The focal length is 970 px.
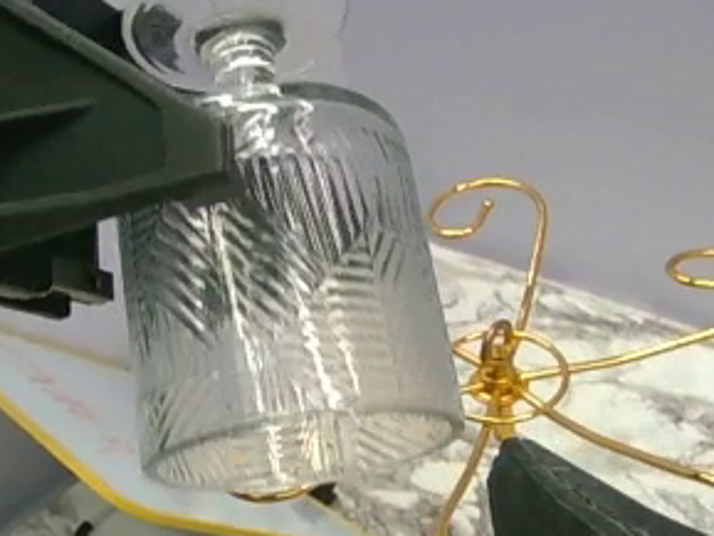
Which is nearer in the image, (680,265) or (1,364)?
(1,364)

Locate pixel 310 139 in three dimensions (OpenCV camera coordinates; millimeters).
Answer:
(-10, -26, 200)

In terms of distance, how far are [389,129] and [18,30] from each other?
85 millimetres

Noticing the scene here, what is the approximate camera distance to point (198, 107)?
19.3 centimetres

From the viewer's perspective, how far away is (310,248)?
0.628ft

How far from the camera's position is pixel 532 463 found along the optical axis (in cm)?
12.9

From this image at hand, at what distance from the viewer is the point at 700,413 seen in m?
0.803

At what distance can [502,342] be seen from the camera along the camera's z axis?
1.344ft

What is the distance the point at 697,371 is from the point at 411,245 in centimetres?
69.8

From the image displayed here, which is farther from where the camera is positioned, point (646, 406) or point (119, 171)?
point (646, 406)

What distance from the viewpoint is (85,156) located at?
0.200 metres

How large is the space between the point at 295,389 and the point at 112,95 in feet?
0.242

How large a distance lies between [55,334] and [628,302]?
1.728ft

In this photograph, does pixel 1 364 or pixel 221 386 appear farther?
pixel 1 364

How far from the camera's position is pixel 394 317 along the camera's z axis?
7.63 inches

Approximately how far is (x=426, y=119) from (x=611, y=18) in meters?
0.243

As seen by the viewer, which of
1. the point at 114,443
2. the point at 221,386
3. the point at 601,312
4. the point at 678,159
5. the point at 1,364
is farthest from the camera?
the point at 601,312

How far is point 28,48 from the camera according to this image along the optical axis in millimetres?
210

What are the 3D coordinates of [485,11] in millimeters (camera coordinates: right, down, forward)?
(106, -217, 858)

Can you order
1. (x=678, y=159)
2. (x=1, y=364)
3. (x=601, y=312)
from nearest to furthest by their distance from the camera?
(x=1, y=364), (x=678, y=159), (x=601, y=312)

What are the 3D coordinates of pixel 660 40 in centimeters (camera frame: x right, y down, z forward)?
(22.3, -16.8, 76.3)

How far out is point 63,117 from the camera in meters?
0.201

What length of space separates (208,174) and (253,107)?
0.021m
